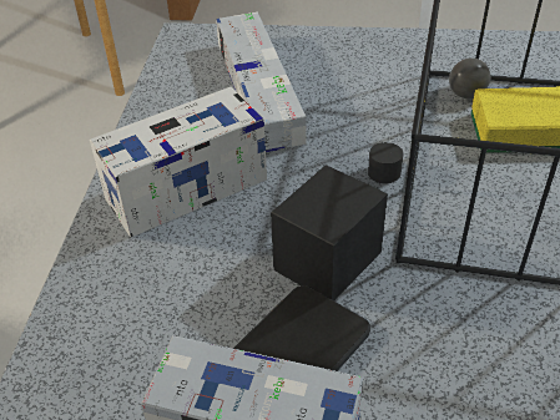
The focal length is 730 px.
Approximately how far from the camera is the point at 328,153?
2.306 ft

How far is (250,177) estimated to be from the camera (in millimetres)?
663

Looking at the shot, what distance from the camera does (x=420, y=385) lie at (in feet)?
1.679

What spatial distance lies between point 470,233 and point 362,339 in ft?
0.495

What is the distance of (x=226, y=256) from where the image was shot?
1.996ft

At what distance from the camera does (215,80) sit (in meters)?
0.802

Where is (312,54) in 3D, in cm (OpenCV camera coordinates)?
(3.6, -17.4, 83.3)

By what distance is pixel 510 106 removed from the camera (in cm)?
69.8

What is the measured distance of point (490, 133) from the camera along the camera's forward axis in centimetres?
68.0

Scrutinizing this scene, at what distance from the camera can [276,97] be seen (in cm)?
71.3

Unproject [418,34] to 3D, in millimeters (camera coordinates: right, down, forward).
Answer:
(157, -200, 855)

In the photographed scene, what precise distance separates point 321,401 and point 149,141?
14.56 inches

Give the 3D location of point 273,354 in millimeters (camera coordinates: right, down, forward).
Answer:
(-5, 105, 524)

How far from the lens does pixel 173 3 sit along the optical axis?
236.9cm
